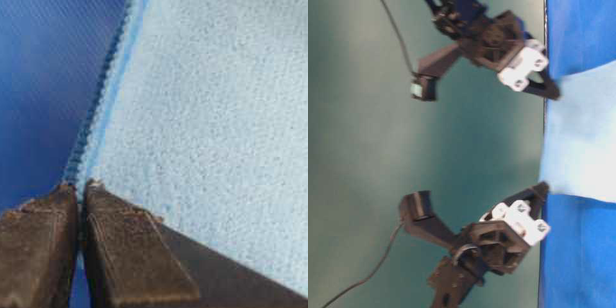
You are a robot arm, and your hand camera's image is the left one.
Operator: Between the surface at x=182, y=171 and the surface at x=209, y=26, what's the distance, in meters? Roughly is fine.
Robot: 0.04
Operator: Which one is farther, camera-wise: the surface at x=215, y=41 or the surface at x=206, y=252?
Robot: surface at x=215, y=41
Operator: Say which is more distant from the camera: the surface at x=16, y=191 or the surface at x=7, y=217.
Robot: surface at x=16, y=191
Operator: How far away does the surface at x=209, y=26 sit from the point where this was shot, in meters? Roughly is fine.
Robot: 0.19
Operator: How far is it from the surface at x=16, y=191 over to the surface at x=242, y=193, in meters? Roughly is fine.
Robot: 0.06
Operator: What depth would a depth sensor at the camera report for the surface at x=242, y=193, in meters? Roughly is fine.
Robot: 0.18
